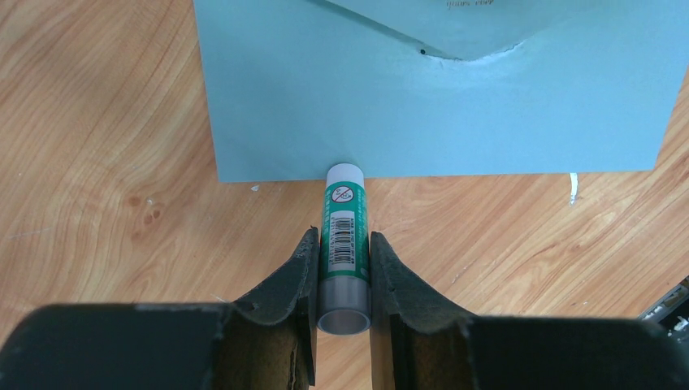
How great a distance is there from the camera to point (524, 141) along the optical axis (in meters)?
0.17

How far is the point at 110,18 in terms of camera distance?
0.461 ft

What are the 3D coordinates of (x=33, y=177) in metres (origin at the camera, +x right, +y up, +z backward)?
(-0.147, 0.010, -0.161)

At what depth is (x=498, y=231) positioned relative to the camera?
18.9cm

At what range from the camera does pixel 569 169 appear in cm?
17.9

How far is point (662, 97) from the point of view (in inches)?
6.61

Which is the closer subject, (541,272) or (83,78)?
(83,78)

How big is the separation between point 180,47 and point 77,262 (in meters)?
0.12

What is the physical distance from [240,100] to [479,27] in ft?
0.36

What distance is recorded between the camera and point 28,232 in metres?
0.17

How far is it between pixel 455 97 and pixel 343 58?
5.4 cm

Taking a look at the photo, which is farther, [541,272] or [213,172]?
[541,272]

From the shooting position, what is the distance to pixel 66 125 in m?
0.15

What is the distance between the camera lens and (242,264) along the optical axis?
7.29 inches

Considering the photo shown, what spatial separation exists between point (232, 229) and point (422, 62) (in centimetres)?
12.1

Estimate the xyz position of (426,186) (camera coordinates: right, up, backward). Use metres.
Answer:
(0.038, 0.006, -0.177)

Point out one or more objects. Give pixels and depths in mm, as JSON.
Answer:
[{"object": "small white scrap", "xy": [574, 189], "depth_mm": 184}]

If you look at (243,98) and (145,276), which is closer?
(243,98)
